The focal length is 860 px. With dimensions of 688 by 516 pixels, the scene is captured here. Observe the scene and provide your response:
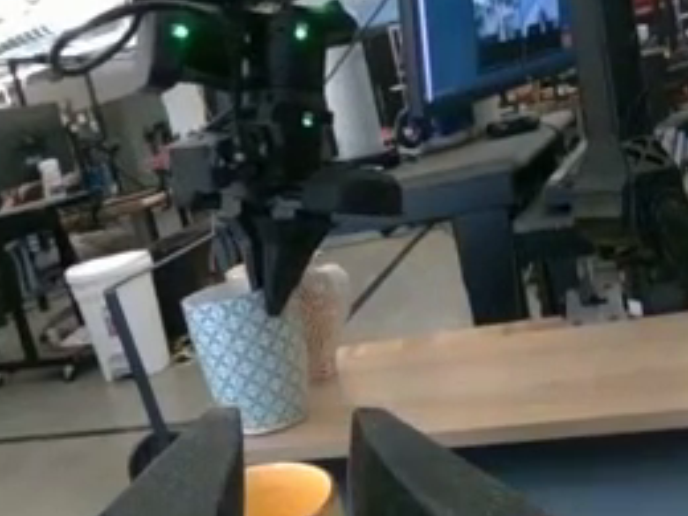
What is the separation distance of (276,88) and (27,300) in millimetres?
3811

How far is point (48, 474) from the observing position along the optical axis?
2563 millimetres

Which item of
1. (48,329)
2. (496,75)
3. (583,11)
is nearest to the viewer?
(583,11)

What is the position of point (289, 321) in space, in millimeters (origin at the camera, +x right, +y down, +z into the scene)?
(-42, 47, 630)

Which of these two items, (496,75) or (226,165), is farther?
(496,75)

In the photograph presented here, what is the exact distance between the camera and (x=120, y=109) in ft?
14.381

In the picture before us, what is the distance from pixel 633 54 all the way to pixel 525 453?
0.321m

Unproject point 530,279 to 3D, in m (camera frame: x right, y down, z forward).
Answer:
(0.167, 0.020, 0.820)

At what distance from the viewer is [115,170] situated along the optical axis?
407.8cm

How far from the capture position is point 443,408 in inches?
23.73

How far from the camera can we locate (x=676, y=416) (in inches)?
21.42

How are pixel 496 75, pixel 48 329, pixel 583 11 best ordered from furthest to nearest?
pixel 48 329, pixel 496 75, pixel 583 11

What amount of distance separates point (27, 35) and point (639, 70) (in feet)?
15.501

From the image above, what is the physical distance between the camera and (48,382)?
3.689 meters

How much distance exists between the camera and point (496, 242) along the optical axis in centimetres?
83.4

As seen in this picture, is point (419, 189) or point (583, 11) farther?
point (419, 189)

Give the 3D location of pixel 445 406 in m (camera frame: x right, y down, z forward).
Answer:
(0.068, 0.103, 0.607)

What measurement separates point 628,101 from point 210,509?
0.675 m

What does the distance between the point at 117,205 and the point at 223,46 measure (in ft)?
11.939

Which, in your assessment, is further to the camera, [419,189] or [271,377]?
[419,189]

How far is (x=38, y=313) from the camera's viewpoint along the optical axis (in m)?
4.094

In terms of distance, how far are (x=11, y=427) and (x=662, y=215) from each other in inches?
116.67

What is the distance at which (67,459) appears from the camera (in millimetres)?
2686
